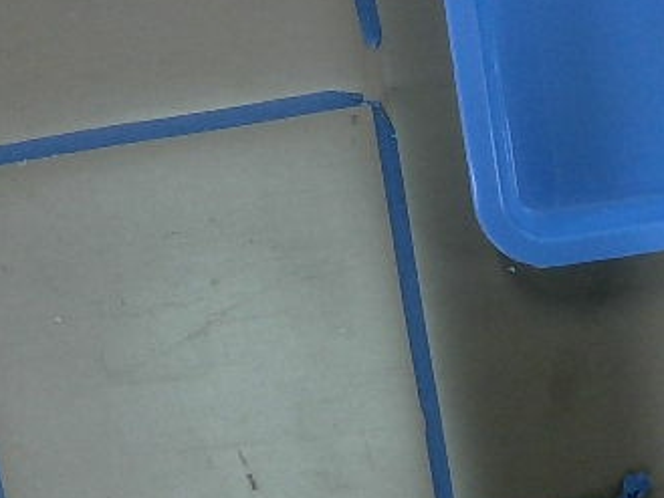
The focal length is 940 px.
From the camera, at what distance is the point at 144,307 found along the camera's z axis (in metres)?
0.506

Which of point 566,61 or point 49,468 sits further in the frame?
point 49,468

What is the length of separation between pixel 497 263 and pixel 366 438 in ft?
0.391

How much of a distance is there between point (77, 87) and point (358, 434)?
0.233 metres

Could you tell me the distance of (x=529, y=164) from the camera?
0.479 m

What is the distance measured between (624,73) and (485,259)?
4.69 inches

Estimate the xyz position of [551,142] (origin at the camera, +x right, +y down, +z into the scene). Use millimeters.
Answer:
(114, -55, 477)

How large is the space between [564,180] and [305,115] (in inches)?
5.42

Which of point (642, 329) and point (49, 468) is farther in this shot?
point (49, 468)

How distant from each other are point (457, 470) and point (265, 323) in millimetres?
132

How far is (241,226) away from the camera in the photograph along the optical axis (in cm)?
49.7

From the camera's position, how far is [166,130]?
0.493 metres

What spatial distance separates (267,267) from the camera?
1.635ft

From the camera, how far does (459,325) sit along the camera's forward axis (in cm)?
49.5

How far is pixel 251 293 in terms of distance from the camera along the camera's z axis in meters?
0.501

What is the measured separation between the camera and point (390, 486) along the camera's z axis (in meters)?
0.509

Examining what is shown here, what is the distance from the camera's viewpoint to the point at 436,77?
1.569 feet

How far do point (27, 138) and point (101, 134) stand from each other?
38mm

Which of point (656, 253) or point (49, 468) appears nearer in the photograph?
point (656, 253)

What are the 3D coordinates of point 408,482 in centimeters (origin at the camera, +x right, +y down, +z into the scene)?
(4.2, 12.8, 50.8)

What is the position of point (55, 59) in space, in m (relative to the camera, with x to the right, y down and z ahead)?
(-0.139, -0.096, 0.492)
